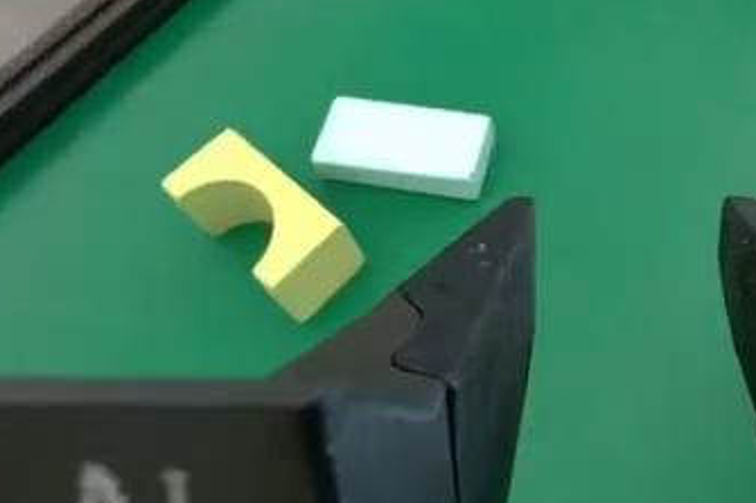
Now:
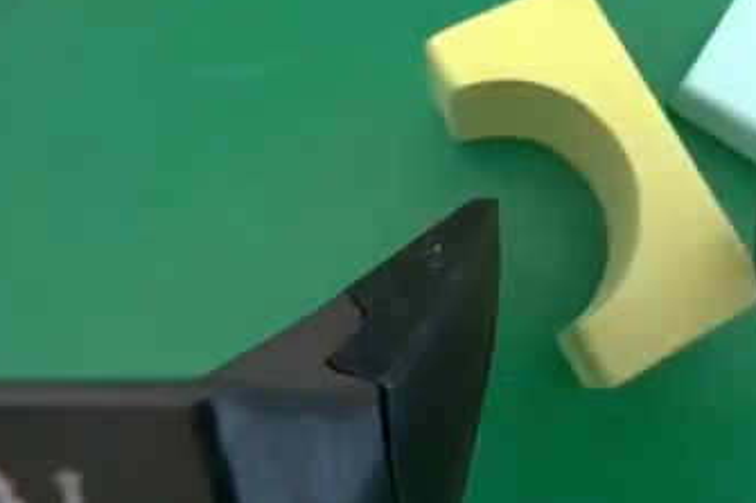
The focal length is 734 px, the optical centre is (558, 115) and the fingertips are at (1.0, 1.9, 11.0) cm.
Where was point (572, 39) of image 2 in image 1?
[232, 155]
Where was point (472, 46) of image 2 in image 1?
[183, 177]
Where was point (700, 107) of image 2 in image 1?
[330, 168]
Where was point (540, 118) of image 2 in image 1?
[245, 204]
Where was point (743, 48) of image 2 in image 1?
[338, 131]
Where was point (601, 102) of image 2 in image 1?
[251, 177]
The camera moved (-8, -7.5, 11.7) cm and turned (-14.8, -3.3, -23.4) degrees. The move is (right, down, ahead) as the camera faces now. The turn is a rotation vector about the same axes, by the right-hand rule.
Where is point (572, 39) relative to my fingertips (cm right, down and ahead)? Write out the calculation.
Match in image 1: (232, 155)
Lens distortion: small
Without the rotation = (232, 155) rotated by (14.8, 3.3, 23.4) degrees = (318, -159)
Disparity in x = 318 - 572 = -254 px
Pixels from centre = 318 - 558 = -240 px
Depth = (focal length × move right - pixels from centre × move ahead) / disparity = (734 × (-8) - (-240) × 11.7) / (-254) = (-5872 - (-2808)) / (-254) = -3064 / (-254) = 12.1 cm
Right of the camera = (x - centre x) × depth / focal length = (572 - 558) × 12.1 / 734 = 0.2 cm
Down from the camera = (y - centre y) × depth / focal length = (39 - 115) × 12.1 / 734 = -1.3 cm
From the fingertips = (right, down, depth) - fingertips = (0.2, -1.3, 12.1) - (1.0, 1.9, 11.0) = (-0.8, -3.2, 1.1) cm
Between the fingers? no
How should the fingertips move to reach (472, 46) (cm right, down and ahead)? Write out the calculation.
Match in image 1: (183, 177)
Lens distortion: small
Without the rotation = (183, 177) rotated by (14.8, 3.3, 23.4) degrees = (266, -157)
Disparity in x = 266 - 472 = -206 px
Pixels from centre = 266 - 558 = -292 px
Depth = (focal length × move right - pixels from centre × move ahead) / disparity = (734 × (-8) - (-292) × 11.7) / (-206) = (-5872 - (-3416.4)) / (-206) = -2455.6 / (-206) = 11.9 cm
Right of the camera = (x - centre x) × depth / focal length = (472 - 558) × 11.9 / 734 = -1.4 cm
Down from the camera = (y - centre y) × depth / focal length = (46 - 115) × 11.9 / 734 = -1.1 cm
From the fingertips = (right, down, depth) - fingertips = (-1.4, -1.1, 11.9) - (1.0, 1.9, 11.0) = (-2.4, -3.0, 0.9) cm
Between the fingers? no
